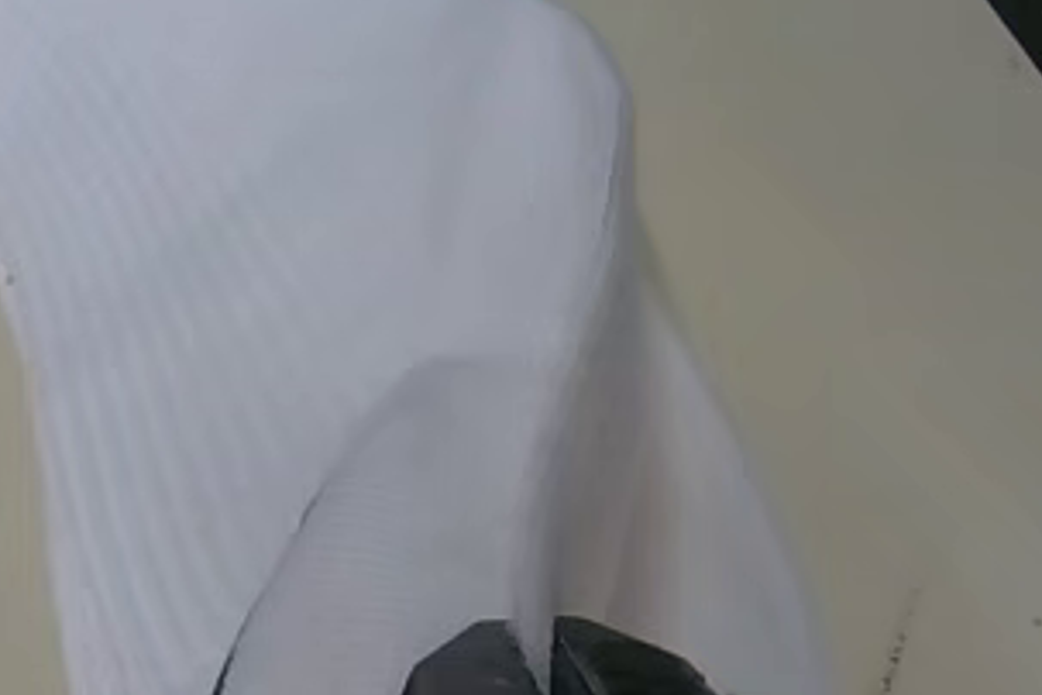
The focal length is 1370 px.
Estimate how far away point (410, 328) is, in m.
0.152
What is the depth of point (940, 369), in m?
0.133
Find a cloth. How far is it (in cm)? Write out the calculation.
Position in the image: (263, 139)
Edges: (31, 388), (625, 124)
Apparent span = √((625 − 31)² + (388 − 124)²) = 650 px
Actual span ≈ 8.4 cm
Depth = focal length × actual span ÷ apparent span = 1370 × 8.4 ÷ 650 = 17.7 cm
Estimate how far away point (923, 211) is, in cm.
14.2
